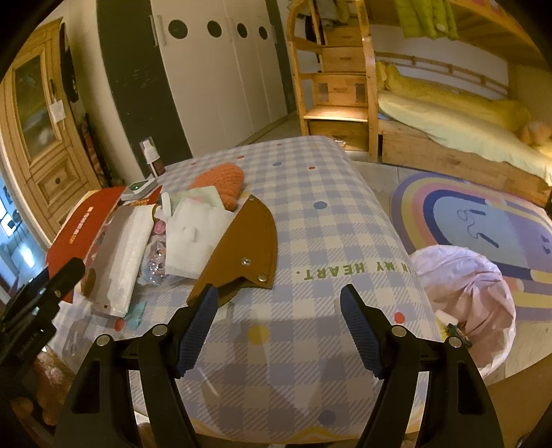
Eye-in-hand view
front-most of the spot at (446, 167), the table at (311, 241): the table at (311, 241)
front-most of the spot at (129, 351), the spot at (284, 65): the spot at (129, 351)
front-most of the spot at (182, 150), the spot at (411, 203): the spot at (411, 203)
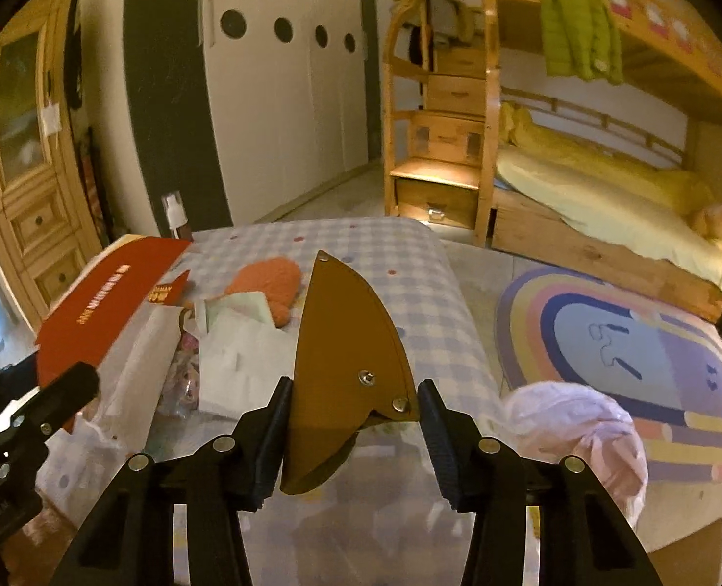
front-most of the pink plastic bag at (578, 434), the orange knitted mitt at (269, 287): the orange knitted mitt
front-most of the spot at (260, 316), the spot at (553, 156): the spot at (260, 316)
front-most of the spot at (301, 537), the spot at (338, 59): the spot at (301, 537)
